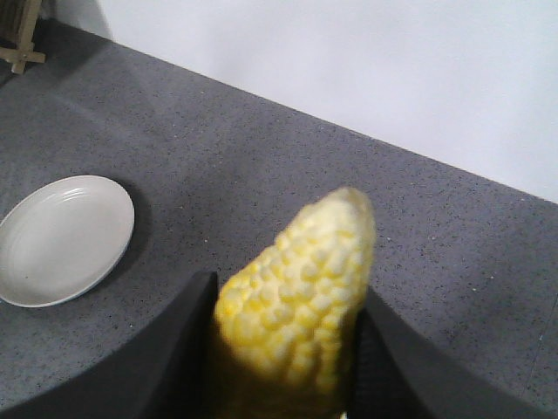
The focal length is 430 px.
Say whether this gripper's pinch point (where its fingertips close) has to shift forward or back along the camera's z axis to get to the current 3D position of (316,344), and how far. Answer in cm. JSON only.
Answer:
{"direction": "back", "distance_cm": 3.0}

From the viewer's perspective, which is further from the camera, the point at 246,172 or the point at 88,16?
the point at 88,16

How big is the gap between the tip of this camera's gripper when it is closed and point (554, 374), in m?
0.417

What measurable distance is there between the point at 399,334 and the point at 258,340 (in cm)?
2.9

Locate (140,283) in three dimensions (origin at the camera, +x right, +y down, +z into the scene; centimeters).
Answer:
(-17.1, 11.0, 54.4)

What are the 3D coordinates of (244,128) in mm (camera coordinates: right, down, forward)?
(-51, -105, 677)

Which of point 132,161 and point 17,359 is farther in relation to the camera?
point 132,161

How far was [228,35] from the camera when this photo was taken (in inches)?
25.79

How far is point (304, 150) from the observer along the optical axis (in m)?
0.629

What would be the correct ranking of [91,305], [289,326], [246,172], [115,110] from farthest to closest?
[115,110] → [246,172] → [91,305] → [289,326]

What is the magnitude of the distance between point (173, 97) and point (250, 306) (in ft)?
2.316

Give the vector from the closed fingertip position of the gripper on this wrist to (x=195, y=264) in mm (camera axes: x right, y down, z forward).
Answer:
(-103, 56, 426)

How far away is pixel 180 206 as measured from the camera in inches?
23.94

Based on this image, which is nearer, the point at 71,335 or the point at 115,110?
the point at 71,335

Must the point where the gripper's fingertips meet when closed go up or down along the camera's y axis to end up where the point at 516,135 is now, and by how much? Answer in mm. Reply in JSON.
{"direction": "up", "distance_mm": 97}

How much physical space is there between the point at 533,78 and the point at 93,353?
552mm

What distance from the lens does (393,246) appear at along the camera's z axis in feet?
1.701

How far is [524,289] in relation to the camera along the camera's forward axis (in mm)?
464

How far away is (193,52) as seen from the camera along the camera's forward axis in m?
0.743

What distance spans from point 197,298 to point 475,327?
431mm

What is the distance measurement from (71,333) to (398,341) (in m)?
0.528

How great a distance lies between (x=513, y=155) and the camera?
51.0cm

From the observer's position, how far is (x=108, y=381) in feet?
0.219

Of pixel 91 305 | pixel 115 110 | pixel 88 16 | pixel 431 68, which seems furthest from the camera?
pixel 88 16

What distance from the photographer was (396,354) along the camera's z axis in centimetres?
7.7

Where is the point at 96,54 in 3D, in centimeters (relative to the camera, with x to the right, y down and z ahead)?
(-35.8, -28.0, 86.5)

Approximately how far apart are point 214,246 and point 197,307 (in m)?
0.470
